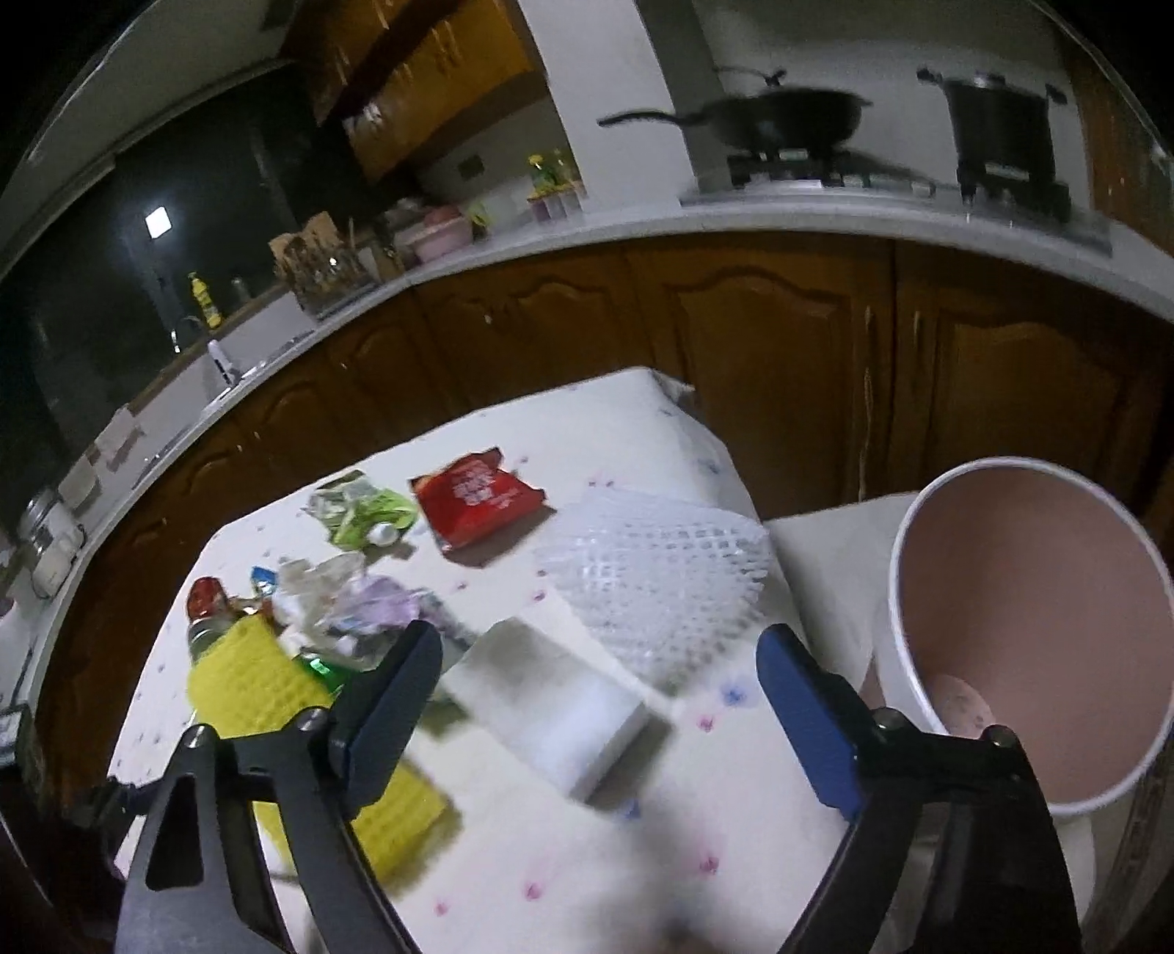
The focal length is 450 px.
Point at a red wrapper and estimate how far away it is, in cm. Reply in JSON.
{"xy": [478, 507], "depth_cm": 29.1}
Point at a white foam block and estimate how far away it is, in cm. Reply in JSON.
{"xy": [551, 698], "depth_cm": 17.0}
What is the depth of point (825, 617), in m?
0.402
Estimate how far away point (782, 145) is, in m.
0.577
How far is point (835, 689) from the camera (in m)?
0.078
